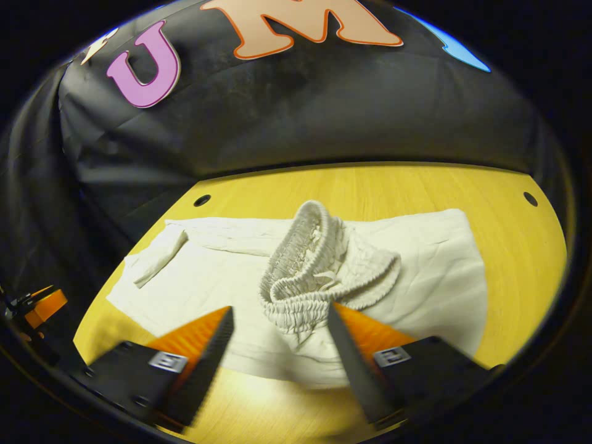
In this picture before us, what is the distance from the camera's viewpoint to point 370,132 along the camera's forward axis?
39.3cm

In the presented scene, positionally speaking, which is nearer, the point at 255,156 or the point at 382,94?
the point at 382,94

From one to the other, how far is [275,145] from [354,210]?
0.268 metres

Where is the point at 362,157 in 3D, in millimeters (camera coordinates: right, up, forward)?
(169, 181, 450)

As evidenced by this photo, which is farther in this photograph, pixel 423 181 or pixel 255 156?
pixel 255 156

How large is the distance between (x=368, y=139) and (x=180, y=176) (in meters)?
0.529

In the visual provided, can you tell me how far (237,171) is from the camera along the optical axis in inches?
20.66

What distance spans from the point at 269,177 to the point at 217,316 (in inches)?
17.04

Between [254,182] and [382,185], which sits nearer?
[382,185]

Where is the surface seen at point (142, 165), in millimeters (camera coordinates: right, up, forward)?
(-465, 203, 448)

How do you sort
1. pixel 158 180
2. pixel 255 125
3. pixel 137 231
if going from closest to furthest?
pixel 255 125
pixel 158 180
pixel 137 231

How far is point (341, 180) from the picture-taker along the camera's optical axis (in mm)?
406

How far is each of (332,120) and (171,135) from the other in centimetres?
39.6

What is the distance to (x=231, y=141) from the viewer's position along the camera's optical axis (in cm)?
43.0

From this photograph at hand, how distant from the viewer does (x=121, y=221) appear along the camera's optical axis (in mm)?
615

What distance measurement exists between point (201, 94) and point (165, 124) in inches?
5.23

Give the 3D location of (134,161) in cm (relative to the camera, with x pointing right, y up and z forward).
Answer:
(-48.6, 21.9, 42.9)

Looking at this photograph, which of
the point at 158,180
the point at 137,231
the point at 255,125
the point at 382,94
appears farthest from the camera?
the point at 137,231

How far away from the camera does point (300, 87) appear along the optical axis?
31.9 centimetres

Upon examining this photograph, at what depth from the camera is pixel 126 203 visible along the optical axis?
56.5cm

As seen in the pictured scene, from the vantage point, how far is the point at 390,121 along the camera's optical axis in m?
0.355

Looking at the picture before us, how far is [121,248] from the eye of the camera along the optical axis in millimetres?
696

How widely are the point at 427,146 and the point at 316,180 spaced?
309mm
